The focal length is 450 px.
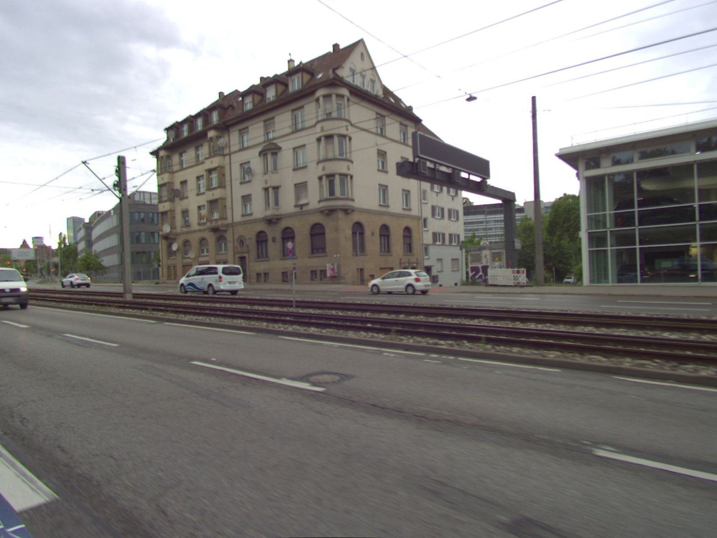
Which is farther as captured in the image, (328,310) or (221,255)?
(221,255)

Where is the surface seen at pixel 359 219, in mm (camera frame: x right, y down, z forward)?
(40, -4133, 38824)

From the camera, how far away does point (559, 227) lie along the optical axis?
53283 mm

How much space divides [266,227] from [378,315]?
29.5 metres

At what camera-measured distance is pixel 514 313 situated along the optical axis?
44.7ft

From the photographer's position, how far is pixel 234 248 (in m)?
44.7

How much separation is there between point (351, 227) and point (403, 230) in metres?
8.63

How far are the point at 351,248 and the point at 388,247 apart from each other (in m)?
6.12

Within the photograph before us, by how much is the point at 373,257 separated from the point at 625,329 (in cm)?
3038

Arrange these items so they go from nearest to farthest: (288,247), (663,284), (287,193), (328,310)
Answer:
(328,310) < (663,284) < (288,247) < (287,193)

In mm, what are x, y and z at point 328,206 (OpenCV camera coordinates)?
(-2508, -4971, 36540)

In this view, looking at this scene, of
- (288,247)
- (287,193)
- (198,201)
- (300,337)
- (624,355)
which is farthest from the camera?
(198,201)

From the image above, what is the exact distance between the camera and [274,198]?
40.7 meters

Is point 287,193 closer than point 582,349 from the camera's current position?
No

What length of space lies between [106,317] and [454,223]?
4340 centimetres

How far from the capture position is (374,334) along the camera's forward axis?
1033 centimetres

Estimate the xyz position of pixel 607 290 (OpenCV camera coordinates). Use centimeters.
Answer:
(1271, 104, 2359)

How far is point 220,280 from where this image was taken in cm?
2643

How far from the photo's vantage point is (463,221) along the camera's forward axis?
55830 mm

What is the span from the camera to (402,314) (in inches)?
560

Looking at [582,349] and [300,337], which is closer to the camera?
[582,349]

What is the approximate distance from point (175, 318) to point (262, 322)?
14.2 feet

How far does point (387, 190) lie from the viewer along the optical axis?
42613mm
